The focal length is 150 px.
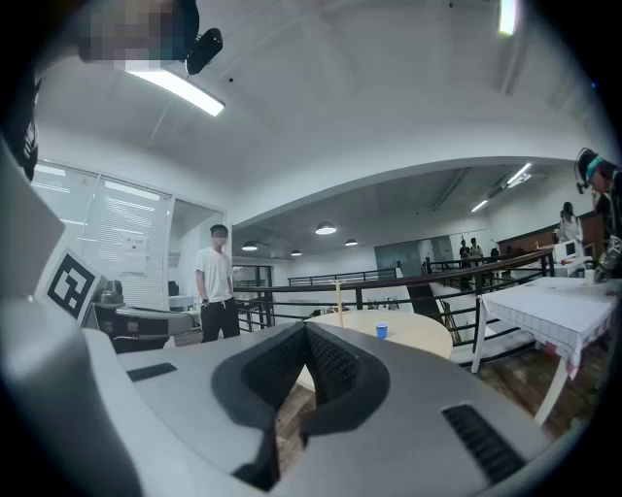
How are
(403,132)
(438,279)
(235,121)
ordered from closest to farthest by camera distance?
(438,279)
(403,132)
(235,121)

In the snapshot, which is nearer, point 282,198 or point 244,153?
point 282,198

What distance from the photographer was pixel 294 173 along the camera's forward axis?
2054 millimetres

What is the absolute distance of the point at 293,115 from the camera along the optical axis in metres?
1.88

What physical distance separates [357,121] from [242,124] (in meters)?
1.83

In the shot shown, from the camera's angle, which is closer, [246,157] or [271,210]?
[271,210]

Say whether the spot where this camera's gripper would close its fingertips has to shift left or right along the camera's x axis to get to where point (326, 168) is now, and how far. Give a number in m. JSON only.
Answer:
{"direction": "right", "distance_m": 0.247}

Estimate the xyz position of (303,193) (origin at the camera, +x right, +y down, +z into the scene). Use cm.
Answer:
(-6.0, -76.9, 192.1)

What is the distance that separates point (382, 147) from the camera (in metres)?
1.48

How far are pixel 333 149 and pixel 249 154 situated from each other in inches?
71.34

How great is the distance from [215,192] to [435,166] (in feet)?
10.94

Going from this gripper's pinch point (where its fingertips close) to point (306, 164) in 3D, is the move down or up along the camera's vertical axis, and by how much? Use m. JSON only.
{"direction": "up", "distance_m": 1.308}

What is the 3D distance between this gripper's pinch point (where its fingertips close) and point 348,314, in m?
1.28

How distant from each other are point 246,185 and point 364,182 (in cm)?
216.8

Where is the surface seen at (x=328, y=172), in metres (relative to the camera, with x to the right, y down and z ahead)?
(0.261, -1.024, 1.787)

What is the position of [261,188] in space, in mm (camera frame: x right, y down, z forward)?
(-792, -1056, 2357)

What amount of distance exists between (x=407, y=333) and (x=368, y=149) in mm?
1967

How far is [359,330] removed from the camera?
842 millimetres

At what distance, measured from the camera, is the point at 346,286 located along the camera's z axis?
157.5 cm

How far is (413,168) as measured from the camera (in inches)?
52.44

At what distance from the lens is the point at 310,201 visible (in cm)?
203.8

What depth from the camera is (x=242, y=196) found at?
2.61 m

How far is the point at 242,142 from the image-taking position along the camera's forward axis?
2.24 m

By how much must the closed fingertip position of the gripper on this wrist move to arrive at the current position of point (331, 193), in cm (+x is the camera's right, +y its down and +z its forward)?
(32.4, -80.8, 176.7)

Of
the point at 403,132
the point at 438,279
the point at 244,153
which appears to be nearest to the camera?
the point at 438,279

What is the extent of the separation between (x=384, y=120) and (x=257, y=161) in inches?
90.17
